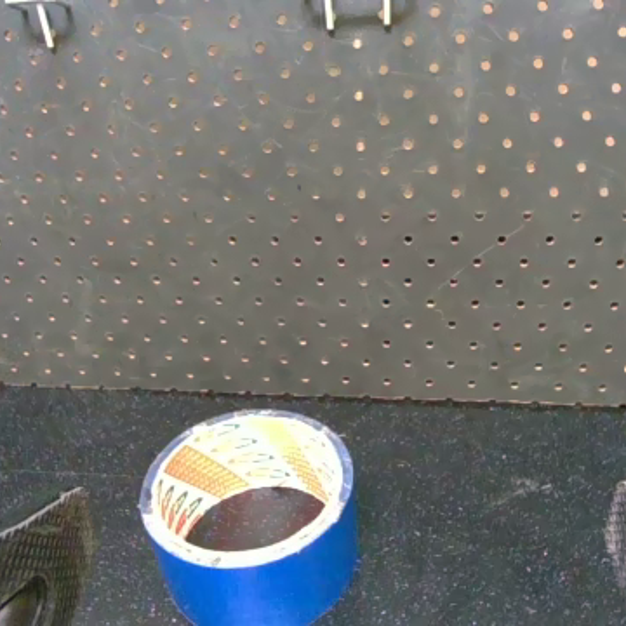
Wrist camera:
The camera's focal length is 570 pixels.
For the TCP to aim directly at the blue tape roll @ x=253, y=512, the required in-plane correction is 53 mm left and 153 mm down.
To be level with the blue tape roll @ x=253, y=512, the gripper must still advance 137 mm.
